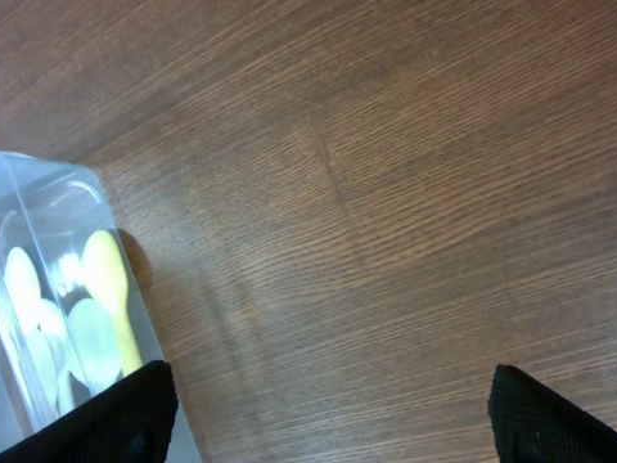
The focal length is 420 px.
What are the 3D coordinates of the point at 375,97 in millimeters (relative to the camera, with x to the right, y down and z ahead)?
(38, -76, 233)

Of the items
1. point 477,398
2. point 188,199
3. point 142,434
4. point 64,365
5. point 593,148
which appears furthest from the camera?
point 64,365

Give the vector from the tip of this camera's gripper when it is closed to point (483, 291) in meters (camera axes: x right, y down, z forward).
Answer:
(0.090, -0.002, 0.127)

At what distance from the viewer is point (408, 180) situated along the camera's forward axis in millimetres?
230

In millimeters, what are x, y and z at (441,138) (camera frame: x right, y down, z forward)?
(73, -51, 223)

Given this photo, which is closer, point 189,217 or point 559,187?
point 559,187

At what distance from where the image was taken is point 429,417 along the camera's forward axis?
0.773ft

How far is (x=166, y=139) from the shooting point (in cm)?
27.6

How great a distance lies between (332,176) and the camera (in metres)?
0.24

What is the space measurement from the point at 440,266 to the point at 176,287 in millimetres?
170

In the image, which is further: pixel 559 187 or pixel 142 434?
pixel 559 187

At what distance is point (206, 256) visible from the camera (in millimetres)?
273

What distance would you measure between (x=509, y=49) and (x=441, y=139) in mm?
56

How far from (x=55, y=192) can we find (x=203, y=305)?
137mm

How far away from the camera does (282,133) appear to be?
9.89 inches

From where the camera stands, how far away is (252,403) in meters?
0.27

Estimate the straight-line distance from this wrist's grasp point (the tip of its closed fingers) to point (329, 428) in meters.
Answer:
0.18

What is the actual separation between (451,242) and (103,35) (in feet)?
0.86

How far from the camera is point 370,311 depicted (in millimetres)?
242

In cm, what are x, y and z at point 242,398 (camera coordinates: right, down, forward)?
(-4.3, 10.8, 27.2)

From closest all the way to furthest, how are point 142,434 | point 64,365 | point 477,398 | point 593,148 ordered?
point 142,434 → point 593,148 → point 477,398 → point 64,365

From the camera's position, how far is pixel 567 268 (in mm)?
208

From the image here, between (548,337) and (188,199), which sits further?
(188,199)

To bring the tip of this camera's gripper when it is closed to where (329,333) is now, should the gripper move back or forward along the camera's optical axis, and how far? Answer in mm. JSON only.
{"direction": "forward", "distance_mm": 156}

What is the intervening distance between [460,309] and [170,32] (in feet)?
0.81

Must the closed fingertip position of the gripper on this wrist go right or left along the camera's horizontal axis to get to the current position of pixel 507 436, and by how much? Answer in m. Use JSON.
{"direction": "right", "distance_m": 0.036}

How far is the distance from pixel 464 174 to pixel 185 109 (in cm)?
17.6
